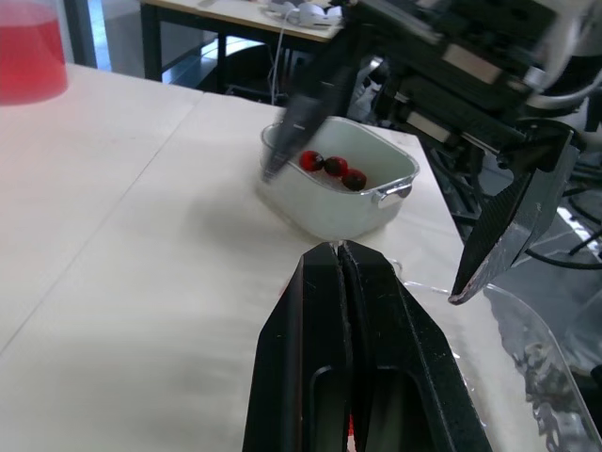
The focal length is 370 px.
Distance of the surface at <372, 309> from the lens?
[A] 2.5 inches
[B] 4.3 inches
[A]
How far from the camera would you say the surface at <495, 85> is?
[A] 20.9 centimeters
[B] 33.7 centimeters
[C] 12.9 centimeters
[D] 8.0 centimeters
[C]
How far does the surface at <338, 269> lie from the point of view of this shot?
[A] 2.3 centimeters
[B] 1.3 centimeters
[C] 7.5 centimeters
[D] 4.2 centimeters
[C]
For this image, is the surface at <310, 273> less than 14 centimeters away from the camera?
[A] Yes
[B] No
[A]
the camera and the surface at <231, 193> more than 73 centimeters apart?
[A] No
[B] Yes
[A]
